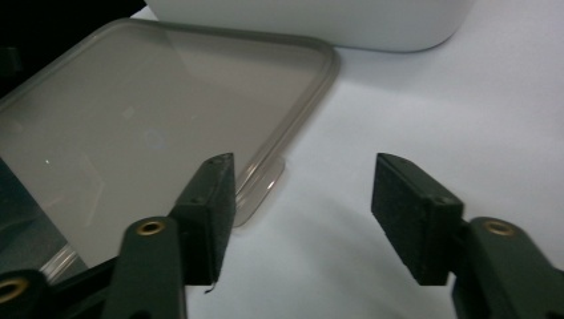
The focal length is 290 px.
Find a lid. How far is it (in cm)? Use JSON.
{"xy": [161, 96], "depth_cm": 22.2}
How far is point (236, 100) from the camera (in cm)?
19.2
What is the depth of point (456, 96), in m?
0.149
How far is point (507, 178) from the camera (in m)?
0.117
